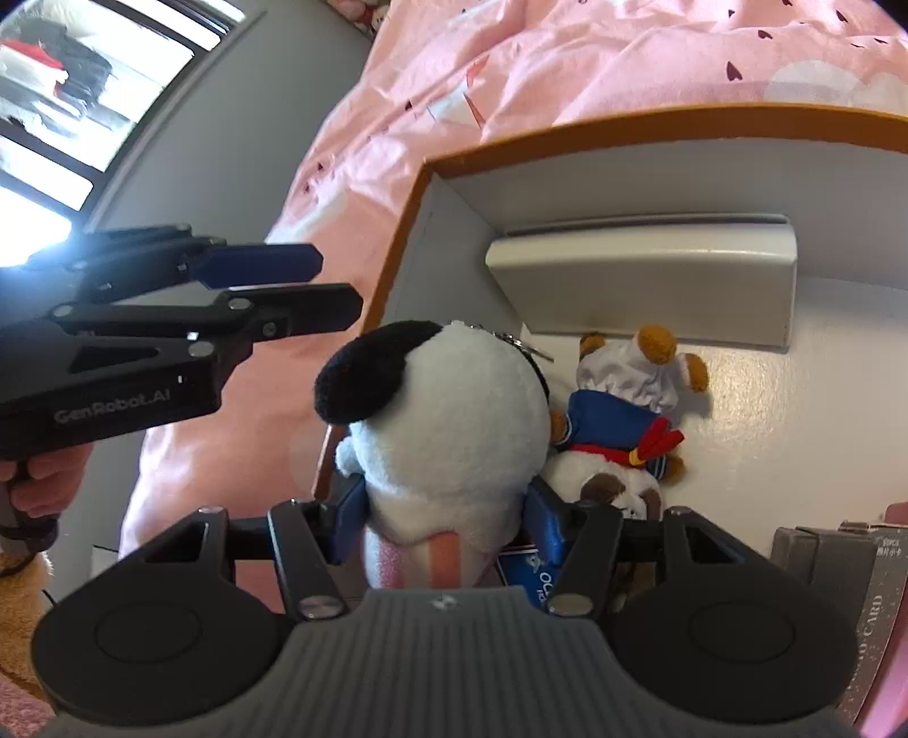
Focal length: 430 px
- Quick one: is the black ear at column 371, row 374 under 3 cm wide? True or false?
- True
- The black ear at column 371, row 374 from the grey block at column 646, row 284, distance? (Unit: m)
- Somewhere around 0.143 m.
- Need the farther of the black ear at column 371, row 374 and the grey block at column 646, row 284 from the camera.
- The grey block sits farther back.
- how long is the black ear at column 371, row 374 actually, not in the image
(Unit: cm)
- Around 3.6 cm long.
